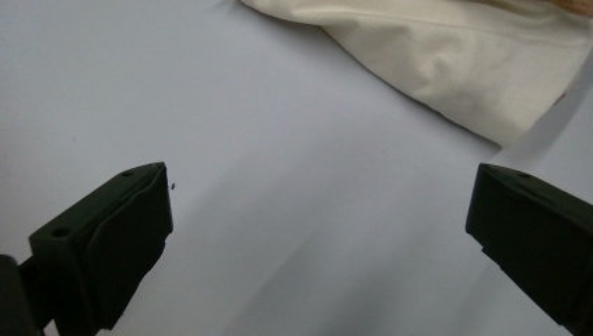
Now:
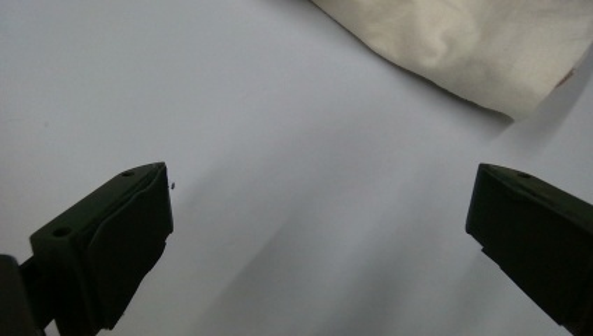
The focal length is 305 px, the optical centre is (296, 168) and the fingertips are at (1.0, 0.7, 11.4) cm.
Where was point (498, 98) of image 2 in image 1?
[486, 127]
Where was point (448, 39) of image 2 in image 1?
[439, 69]
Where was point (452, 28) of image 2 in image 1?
[444, 59]
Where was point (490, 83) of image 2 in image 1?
[477, 114]
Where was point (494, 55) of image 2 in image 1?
[482, 89]
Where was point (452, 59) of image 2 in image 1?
[443, 90]
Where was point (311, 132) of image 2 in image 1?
[314, 147]
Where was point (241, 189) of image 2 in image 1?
[245, 197]
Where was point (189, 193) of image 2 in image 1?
[195, 199]
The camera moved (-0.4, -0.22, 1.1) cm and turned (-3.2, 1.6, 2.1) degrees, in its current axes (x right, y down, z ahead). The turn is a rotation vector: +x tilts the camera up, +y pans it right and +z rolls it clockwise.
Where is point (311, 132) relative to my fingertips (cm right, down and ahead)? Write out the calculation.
Same point in image 1: (314, 147)
Lens distortion: small
Without the rotation = (314, 147) rotated by (3.2, -1.6, -2.1) degrees = (304, 129)
Disparity in x = 304 - 311 = -7 px, too small to triangulate
Estimated depth ≈ 15.3 cm
Right of the camera = (x - centre x) * depth / focal length = (311 - 296) * 15.3 / 305 = 0.8 cm
Down from the camera = (y - centre y) * depth / focal length = (132 - 168) * 15.3 / 305 = -1.8 cm
Offset = (right, down, depth) - fingertips = (0.8, -1.8, 15.3) - (1.0, 0.7, 11.4) = (-0.2, -2.5, 3.9) cm
Would the fingertips close on that exact spot? no
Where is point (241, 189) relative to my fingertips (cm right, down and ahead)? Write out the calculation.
Same point in image 1: (245, 197)
Lens distortion: small
Without the rotation = (245, 197) rotated by (3.2, -1.6, -2.1) degrees = (237, 182)
Disparity in y = 182 - 189 = -7 px, too small to triangulate
Estimated depth ≈ 14.1 cm
Right of the camera = (x - centre x) * depth / focal length = (241 - 296) * 14.1 / 305 = -2.5 cm
Down from the camera = (y - centre y) * depth / focal length = (189 - 168) * 14.1 / 305 = 1.0 cm
Offset = (right, down, depth) - fingertips = (-2.5, 1.0, 14.1) - (1.0, 0.7, 11.4) = (-3.5, 0.3, 2.7) cm
Would the fingertips close on that exact spot? no
